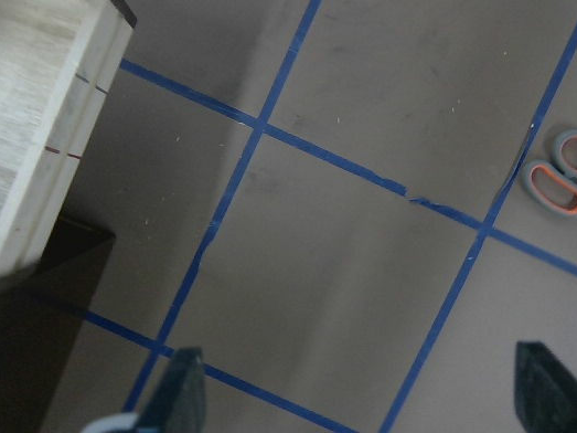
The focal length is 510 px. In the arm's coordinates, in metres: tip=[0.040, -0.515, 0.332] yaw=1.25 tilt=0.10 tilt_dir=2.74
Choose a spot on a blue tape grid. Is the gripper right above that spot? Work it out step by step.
Blue tape grid: pixel (260, 124)
Spot straight below the gripper: (331, 228)
Offset right in the image ≈ -0.064 m
Offset up in the image ≈ 0.102 m
Image right, in the arm's axes = (cos(yaw), sin(yaw)) = (cos(1.25), sin(1.25)) = (0.315, 0.949)
Image up, in the arm's axes = (-sin(yaw), cos(yaw)) = (-0.949, 0.315)
Move = offset right × image right + offset up × image up = -0.064 × (0.315, 0.949) + 0.102 × (-0.949, 0.315) = (-0.117, -0.029) m
Target = tip + move = (0.040, -0.515) + (-0.117, -0.029) = (-0.077, -0.544) m
Distance to move = √((-0.117)² + (-0.029)²) = 0.121 m
Lined up (within 0.02 m)? 0.121 ≥ 0.02, so no
